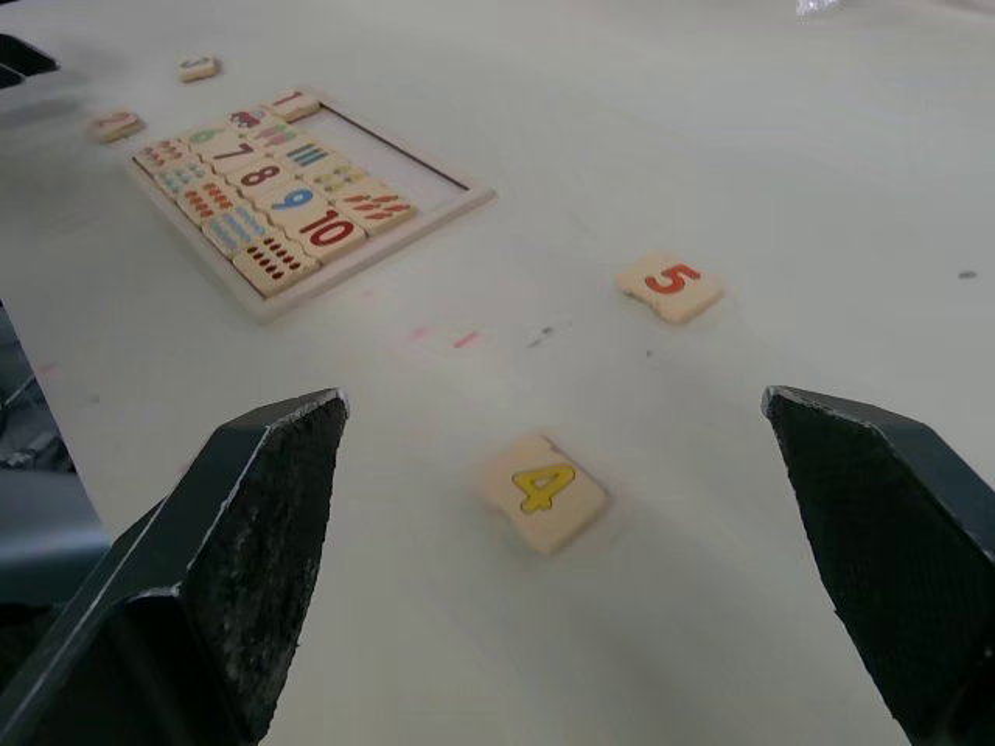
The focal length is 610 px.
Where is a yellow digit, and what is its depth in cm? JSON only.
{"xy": [544, 482], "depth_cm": 18.8}
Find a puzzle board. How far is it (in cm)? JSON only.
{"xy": [333, 187], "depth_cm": 30.9}
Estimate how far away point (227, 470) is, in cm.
6.7
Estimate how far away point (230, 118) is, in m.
0.38
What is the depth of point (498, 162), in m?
0.32
